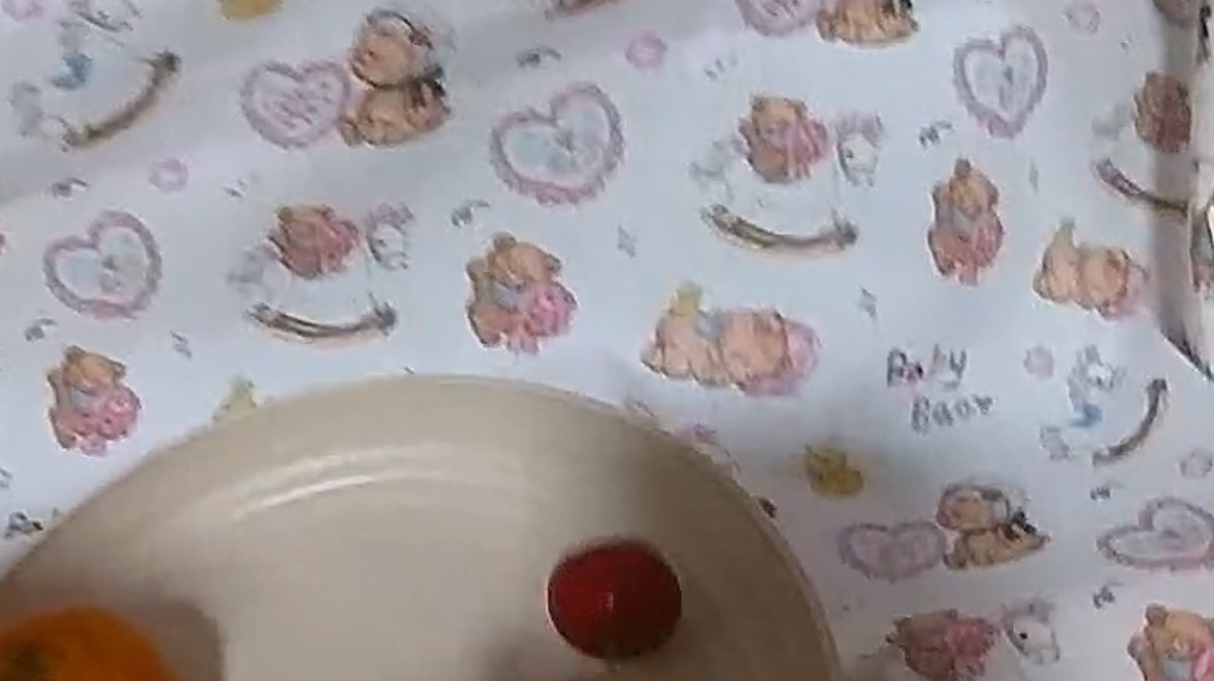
Not the length, the width: how wide is the small red fruit @ (612, 598)?

approx. 2.7 cm

